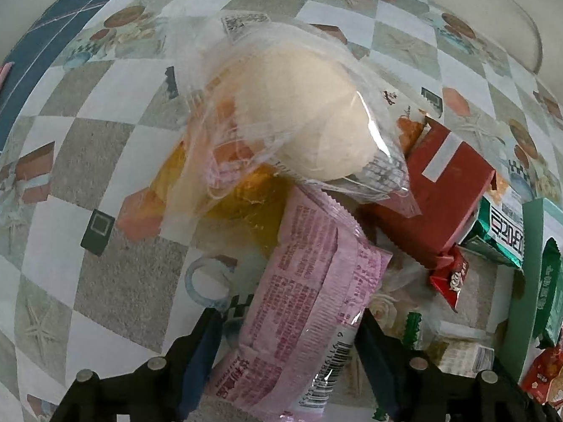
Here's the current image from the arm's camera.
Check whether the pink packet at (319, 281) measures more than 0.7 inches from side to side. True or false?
true
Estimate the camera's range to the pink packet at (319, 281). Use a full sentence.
Relative to the camera, the pink packet at (319, 281) sits at a depth of 9.4 centimeters.
